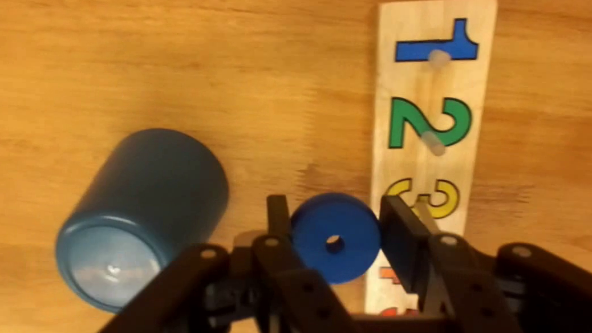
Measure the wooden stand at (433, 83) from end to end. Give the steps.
Actual size ≈ 11.0 cm
Edge pixels: (426, 202), (438, 0)
Size in pixels = √((438 - 426)² + (202 - 0)²) = 202 px
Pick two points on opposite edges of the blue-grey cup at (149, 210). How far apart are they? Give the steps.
Actual size ≈ 10.2 cm
Edge pixels: (87, 301), (197, 141)
Size in pixels = √((197 - 87)² + (301 - 141)²) = 194 px
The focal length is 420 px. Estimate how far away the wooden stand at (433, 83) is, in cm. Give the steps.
Depth = focal length · actual size / size in pixels = 420 · 11.0 / 202 = 22.9 cm
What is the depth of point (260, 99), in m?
0.235
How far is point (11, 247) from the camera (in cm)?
29.2
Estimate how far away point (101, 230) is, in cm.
17.7
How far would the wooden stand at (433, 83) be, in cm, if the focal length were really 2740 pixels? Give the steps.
Depth = focal length · actual size / size in pixels = 2740 · 11.0 / 202 = 149.2 cm
